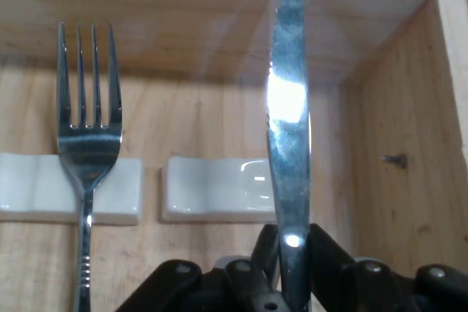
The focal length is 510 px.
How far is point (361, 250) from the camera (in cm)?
27.8
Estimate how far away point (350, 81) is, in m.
0.311
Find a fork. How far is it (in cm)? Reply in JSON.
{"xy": [88, 147], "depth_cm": 25.7}
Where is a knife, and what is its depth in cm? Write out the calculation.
Pixel: (288, 142)
Edge pixels: (268, 146), (309, 146)
Apparent span = 309 - 268 = 41 px
Actual span ≈ 1.4 cm
Depth = focal length * actual span / apparent span = 510 * 1.4 / 41 = 17.4 cm
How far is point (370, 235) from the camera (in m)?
0.277
